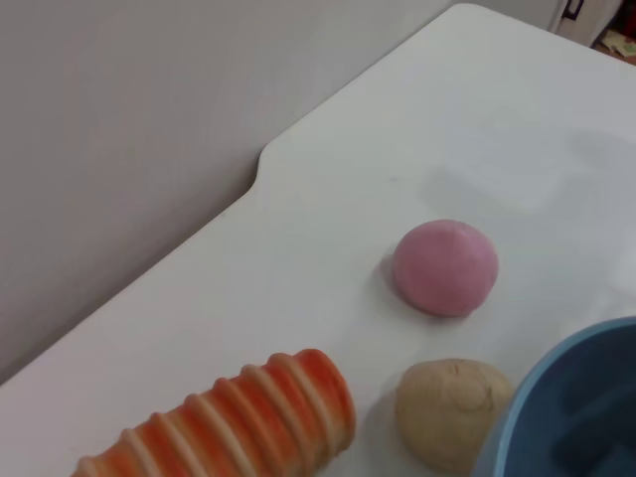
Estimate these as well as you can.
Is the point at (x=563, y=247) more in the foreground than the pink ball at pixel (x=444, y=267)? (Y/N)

N.

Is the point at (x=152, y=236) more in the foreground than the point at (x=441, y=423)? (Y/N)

N.

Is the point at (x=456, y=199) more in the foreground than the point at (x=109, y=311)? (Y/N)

N.

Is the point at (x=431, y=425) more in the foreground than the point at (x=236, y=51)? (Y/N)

Y.

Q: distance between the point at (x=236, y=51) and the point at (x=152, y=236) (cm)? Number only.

13.5

